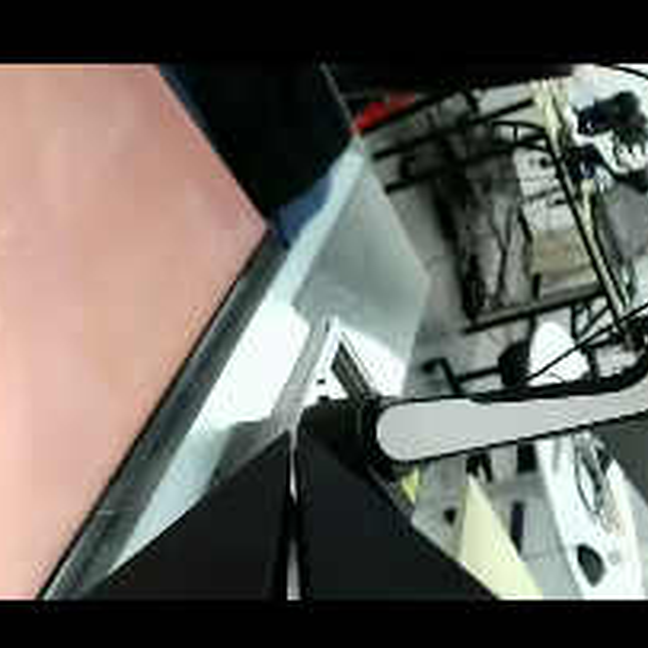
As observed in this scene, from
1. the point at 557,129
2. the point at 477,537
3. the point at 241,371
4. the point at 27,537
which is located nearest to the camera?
the point at 27,537

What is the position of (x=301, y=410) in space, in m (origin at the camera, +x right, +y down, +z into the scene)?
(-0.022, 0.086, 0.765)

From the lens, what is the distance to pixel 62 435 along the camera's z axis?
0.530 metres

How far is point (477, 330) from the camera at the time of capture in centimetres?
356.5

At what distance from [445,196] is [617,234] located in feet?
2.841

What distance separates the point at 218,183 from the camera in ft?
2.543

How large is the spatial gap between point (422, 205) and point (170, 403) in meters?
2.890

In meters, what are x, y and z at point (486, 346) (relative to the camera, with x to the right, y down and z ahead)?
(0.779, 0.108, 3.716)

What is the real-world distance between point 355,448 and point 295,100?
1.216 feet

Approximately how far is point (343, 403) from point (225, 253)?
0.189 metres

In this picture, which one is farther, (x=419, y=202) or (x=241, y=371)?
(x=419, y=202)

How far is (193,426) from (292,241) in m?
0.282

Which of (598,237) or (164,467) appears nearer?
(164,467)

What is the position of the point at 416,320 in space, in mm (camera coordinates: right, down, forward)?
(138, -5, 1155)

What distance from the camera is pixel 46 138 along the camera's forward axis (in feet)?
1.913

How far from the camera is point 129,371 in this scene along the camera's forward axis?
60.7 centimetres

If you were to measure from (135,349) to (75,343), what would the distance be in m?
0.066

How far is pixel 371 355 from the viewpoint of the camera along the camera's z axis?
0.989 m

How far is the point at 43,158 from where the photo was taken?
0.576m

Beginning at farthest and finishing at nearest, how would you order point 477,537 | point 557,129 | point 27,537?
point 557,129 > point 477,537 > point 27,537

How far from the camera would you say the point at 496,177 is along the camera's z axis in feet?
13.281

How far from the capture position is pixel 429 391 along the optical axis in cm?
296.1

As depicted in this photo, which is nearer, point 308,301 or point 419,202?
point 308,301
